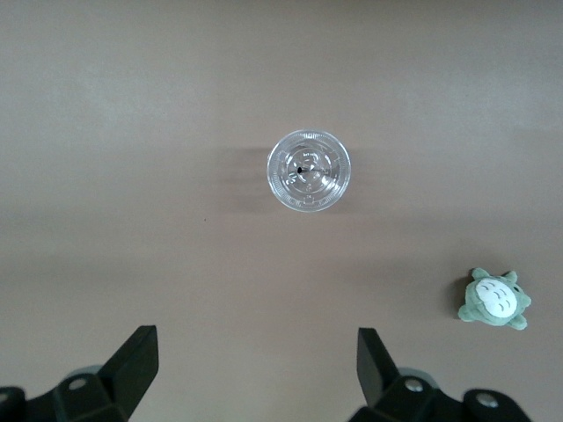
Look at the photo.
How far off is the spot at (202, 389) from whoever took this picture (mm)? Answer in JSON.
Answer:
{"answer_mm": 627}
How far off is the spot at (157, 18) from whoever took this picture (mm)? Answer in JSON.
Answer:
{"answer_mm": 499}
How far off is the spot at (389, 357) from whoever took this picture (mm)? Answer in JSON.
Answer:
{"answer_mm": 122}
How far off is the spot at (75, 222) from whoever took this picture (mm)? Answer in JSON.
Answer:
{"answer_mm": 557}
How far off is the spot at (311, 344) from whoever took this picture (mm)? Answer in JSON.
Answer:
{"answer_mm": 610}
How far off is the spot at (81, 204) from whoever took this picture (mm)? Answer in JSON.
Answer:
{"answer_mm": 551}
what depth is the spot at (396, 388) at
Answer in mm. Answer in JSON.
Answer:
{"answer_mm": 104}
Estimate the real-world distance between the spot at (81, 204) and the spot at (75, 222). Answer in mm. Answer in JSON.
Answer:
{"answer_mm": 34}
